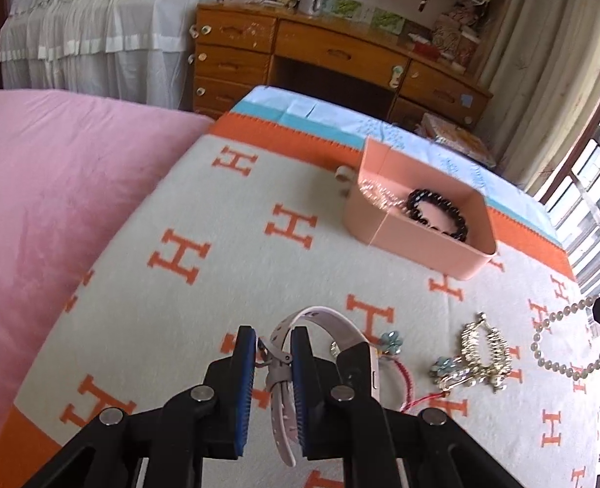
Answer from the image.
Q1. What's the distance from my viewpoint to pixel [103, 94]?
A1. about 1.103 meters

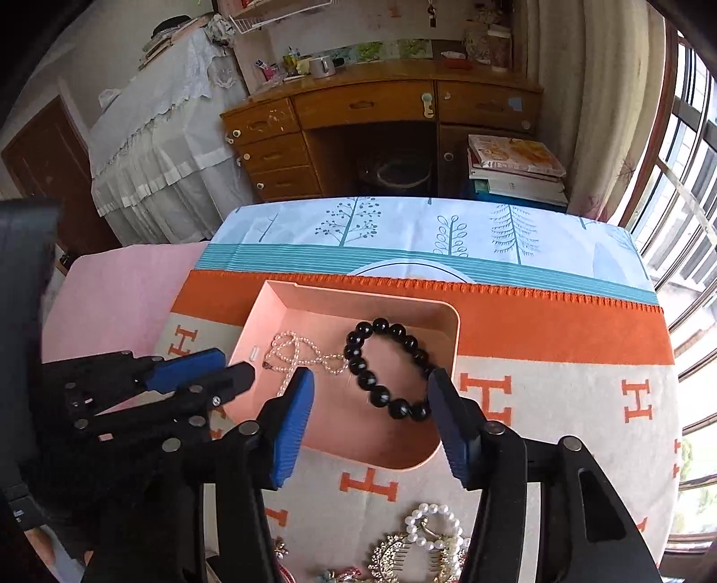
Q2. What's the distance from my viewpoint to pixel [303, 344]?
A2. about 0.275 meters

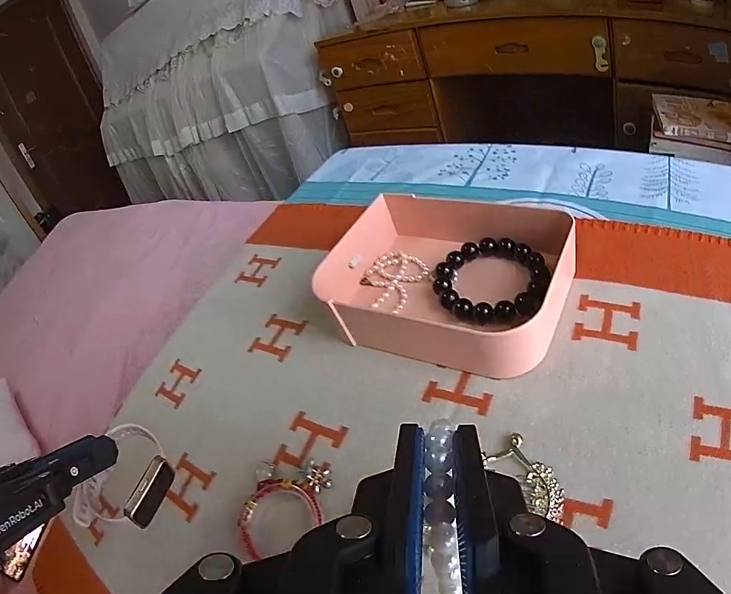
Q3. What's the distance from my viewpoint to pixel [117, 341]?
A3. about 0.742 meters

